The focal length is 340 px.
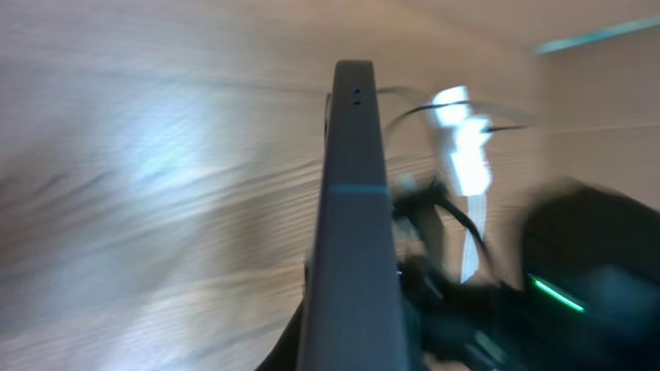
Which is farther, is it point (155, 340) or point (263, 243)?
point (263, 243)

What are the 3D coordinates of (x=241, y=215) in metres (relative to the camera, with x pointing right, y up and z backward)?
(-0.099, -0.033, -0.372)

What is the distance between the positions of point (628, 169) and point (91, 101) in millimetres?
1031

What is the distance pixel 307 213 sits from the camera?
0.425m

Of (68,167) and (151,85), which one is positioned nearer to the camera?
(68,167)

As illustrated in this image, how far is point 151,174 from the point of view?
1.036 feet

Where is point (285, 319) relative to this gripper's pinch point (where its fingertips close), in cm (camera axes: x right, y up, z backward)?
(-5.5, -13.0, -31.4)

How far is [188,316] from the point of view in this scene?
1.116ft

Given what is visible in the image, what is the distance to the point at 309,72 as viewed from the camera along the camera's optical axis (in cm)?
42.2

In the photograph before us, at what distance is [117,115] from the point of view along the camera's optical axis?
298mm

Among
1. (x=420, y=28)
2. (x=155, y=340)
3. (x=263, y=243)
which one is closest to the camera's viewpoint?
(x=155, y=340)

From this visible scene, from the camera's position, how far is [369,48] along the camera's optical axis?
1.583ft

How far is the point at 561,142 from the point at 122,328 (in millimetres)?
1015

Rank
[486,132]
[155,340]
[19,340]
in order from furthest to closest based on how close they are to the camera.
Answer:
[486,132]
[155,340]
[19,340]

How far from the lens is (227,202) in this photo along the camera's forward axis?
0.362 m

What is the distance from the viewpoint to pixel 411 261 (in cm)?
23.9

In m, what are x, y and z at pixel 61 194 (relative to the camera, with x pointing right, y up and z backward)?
(-0.224, -0.007, -0.275)

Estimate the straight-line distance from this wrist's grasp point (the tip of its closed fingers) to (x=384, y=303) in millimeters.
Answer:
43

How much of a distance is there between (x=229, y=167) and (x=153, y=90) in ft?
0.339

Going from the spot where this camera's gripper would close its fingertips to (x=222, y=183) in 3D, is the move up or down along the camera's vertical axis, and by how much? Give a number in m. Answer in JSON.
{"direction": "up", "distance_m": 0.036}

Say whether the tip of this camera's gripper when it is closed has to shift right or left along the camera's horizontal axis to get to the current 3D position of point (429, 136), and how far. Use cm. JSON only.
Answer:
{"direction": "right", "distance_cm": 16.9}

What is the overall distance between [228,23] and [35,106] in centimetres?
19.1

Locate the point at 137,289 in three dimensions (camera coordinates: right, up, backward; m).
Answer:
(-0.181, -0.096, -0.311)

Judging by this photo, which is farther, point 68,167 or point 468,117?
point 468,117

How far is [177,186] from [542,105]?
0.903 meters

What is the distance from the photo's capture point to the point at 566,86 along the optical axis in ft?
2.820

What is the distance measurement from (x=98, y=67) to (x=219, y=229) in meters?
0.184
